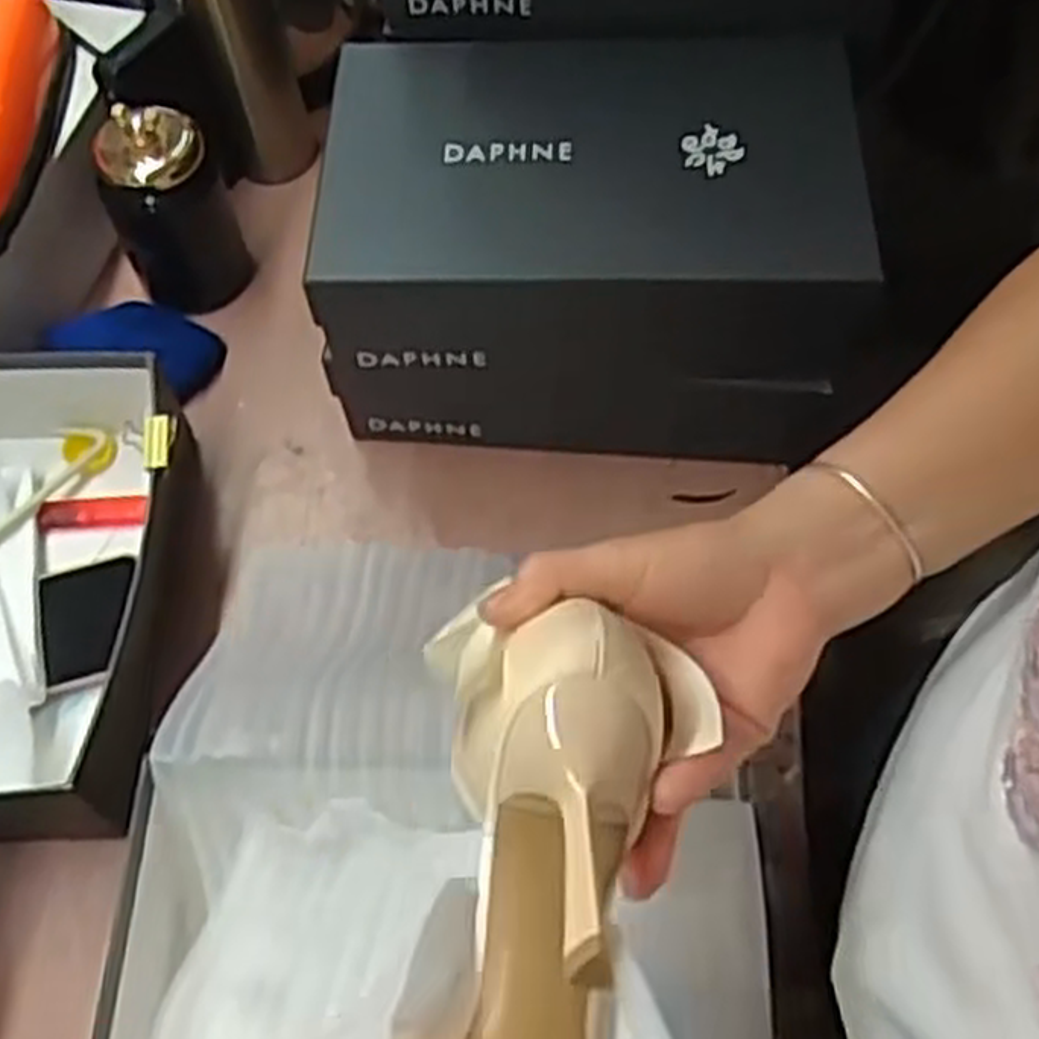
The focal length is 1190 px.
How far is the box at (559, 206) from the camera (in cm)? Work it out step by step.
Edges: (313, 209), (870, 209)
Real span ≈ 32.4 cm
Apparent span = 870 − 313 = 557 px
Distance = focal length × real span ÷ apparent span = 1190 × 32.4 ÷ 557 = 69.2 cm
